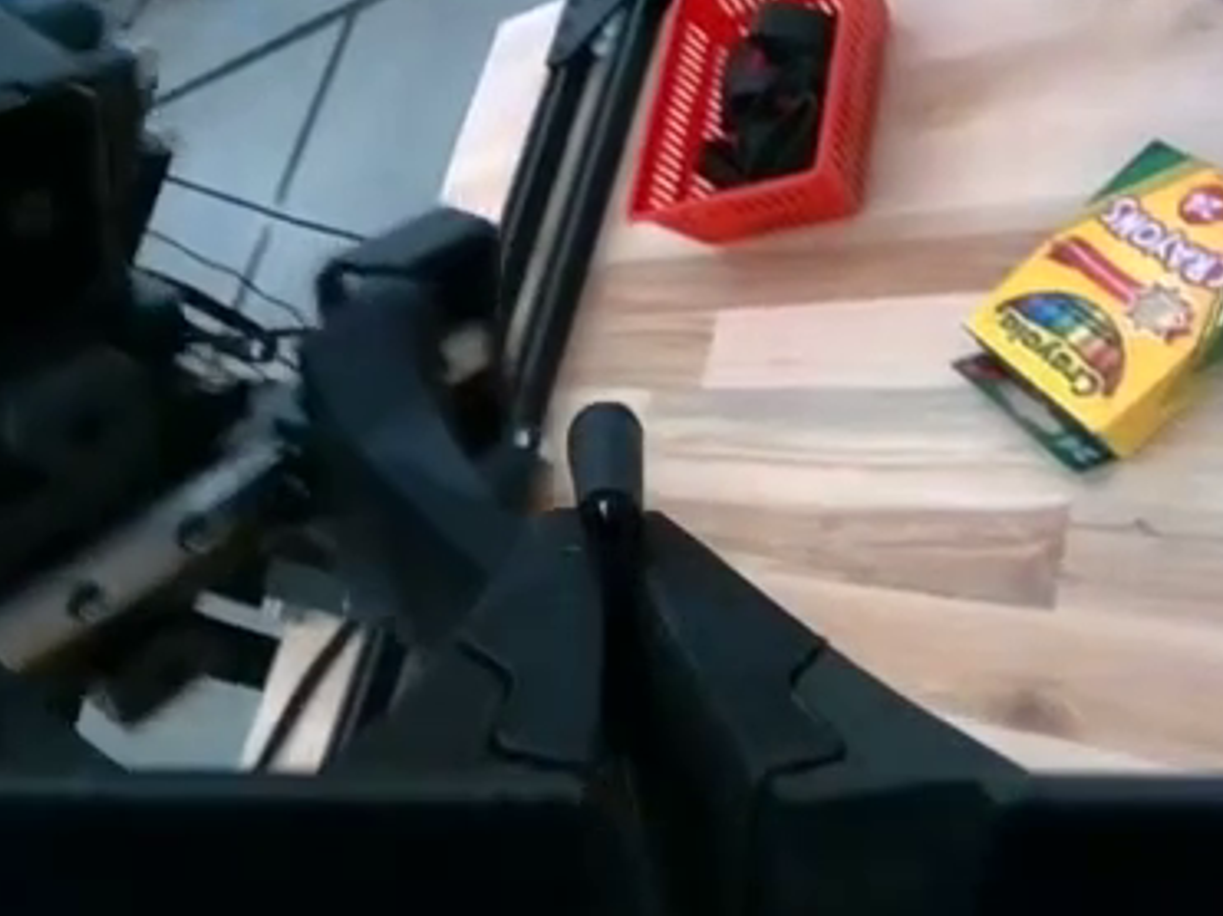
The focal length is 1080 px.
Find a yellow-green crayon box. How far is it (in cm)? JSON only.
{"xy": [1155, 285], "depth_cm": 37.7}
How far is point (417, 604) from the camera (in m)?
0.173
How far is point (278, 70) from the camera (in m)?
3.709
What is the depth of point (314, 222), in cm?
301.7
